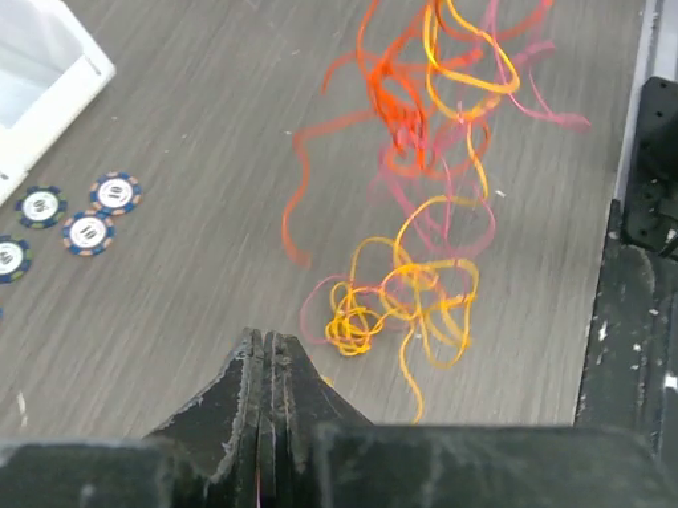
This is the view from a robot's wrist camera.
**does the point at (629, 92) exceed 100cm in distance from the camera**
No.

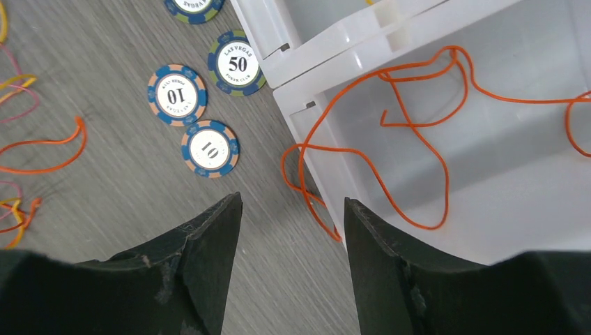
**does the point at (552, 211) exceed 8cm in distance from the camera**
Yes.

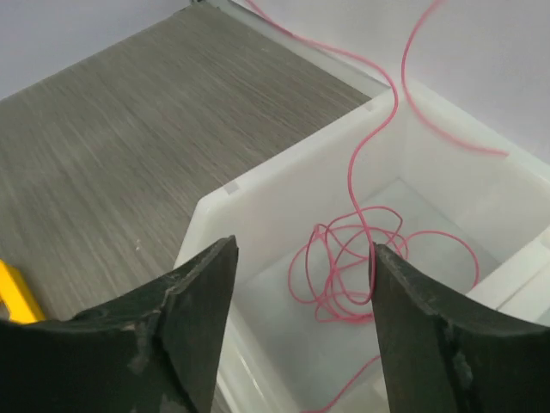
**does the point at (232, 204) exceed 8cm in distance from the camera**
Yes.

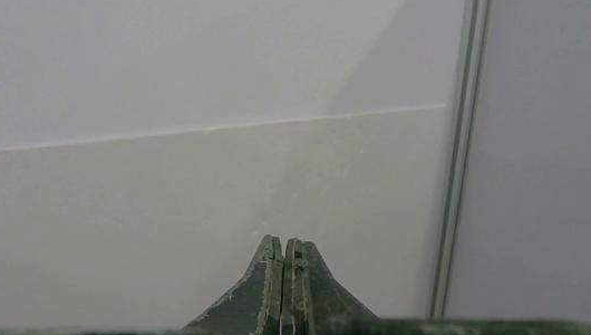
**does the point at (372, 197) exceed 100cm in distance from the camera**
No.

